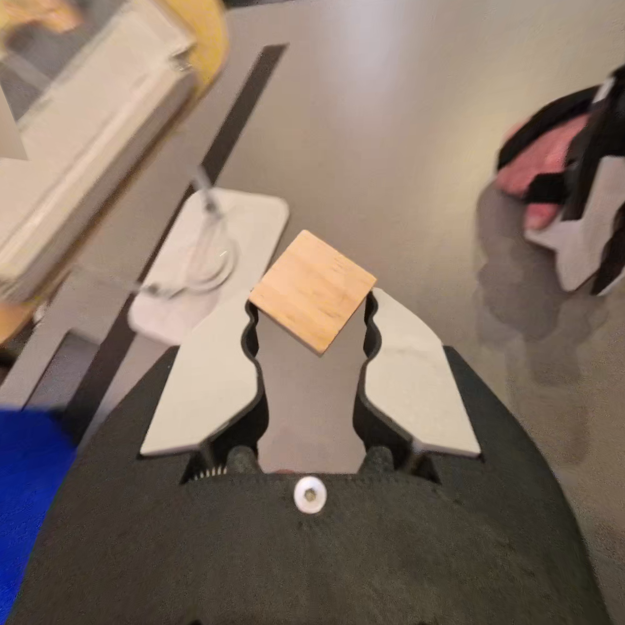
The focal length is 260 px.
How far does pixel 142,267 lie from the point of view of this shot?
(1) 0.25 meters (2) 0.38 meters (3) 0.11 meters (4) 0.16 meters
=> 2
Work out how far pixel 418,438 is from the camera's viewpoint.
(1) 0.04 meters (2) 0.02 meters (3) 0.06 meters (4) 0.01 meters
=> 3
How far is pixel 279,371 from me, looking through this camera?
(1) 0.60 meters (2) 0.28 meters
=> 2
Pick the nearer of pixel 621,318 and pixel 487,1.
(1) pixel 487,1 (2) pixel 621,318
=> 2
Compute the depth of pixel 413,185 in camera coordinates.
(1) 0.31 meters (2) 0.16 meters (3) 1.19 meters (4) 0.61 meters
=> 1
